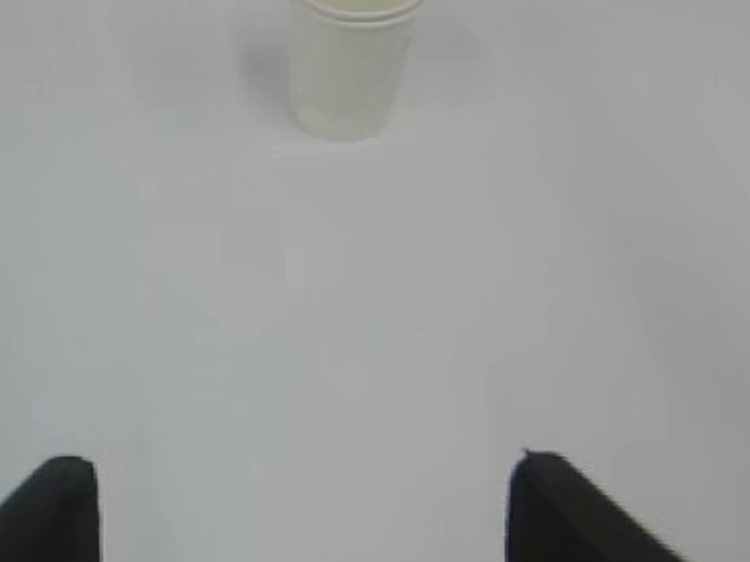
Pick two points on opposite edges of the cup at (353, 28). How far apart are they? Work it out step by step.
Physical size ≈ 5.4 cm
Edges: (290, 28), (410, 28)
Size in the image = 410 − 290 = 120 px
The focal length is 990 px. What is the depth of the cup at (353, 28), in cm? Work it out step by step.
Depth = focal length × physical size ÷ size in the image = 990 × 5.4 ÷ 120 = 44.5 cm
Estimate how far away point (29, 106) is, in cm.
51.1
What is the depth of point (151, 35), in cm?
54.9
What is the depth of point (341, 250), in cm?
46.1
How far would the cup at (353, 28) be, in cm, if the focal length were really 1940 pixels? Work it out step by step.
Depth = focal length × physical size ÷ size in the image = 1940 × 5.4 ÷ 120 = 87.3 cm
